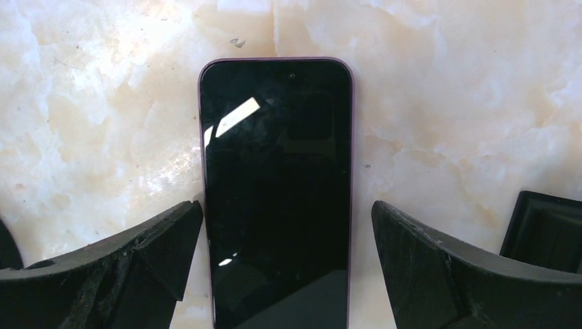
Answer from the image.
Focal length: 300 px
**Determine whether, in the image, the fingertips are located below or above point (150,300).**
above

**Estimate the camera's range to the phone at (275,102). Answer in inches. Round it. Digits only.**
5

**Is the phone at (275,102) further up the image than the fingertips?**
yes

